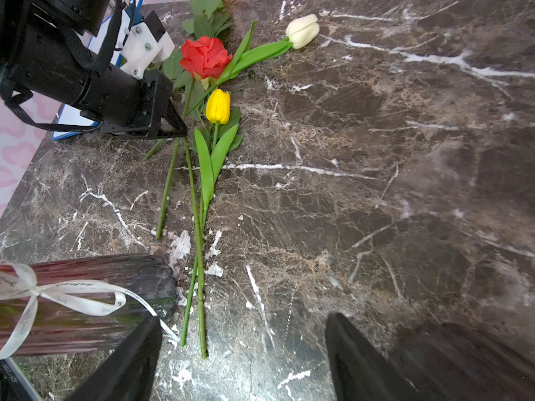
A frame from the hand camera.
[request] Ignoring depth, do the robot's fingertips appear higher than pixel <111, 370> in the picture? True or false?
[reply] True.
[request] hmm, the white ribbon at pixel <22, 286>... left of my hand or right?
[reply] Left.
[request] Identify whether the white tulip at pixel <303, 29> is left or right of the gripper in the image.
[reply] Right.
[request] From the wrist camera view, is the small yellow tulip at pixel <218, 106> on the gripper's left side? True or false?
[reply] True.
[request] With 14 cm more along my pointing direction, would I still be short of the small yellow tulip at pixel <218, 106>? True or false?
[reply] True.
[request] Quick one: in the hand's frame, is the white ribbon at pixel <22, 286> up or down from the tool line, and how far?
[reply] 29 mm down.
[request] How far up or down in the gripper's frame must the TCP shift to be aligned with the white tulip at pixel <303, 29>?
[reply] 149 mm up.
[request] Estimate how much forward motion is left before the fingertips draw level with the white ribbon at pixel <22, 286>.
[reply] 49 mm.
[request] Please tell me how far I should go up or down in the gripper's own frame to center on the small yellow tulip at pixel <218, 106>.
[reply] 57 mm up.
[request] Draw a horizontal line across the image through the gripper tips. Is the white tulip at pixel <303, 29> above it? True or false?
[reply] True.
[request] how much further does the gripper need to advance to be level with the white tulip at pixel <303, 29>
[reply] 325 mm.
